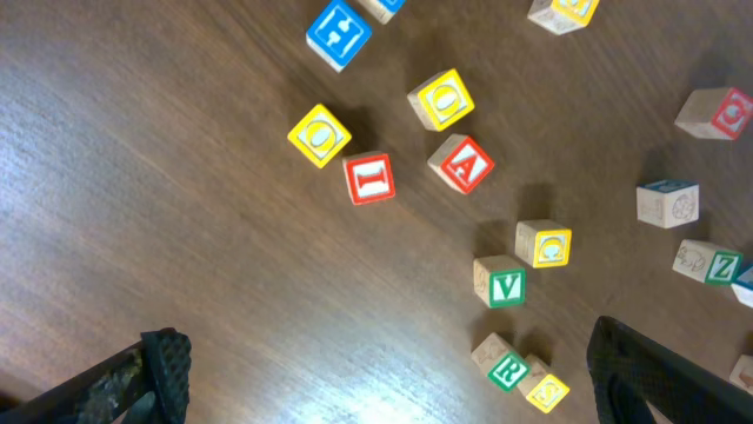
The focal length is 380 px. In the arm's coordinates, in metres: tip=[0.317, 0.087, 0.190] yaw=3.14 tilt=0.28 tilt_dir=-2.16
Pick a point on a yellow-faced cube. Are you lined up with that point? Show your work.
Yellow-faced cube: pixel (320, 137)
Going straight down, the gripper lands at: (333, 198)
Error right in the picture ≈ -0.009 m
Error up in the picture ≈ 0.047 m
Picture right, in the arm's axes = (cos(yaw), sin(yaw)) = (cos(3.14), sin(3.14)) = (-1.000, 0.002)
Picture up, in the arm's axes = (-sin(yaw), cos(yaw)) = (-0.002, -1.000)
Move = error right · picture right + error up · picture up = -0.009 · (-1.000, 0.002) + 0.047 · (-0.002, -1.000) = (0.009, -0.047) m
New position = tip + move = (0.317, 0.087) + (0.009, -0.047) = (0.326, 0.040) m
Distance to move = √(0.009² + (-0.047)²) = 0.048 m
Lined up (within 0.02 m)? 0.048 ≥ 0.02, so no
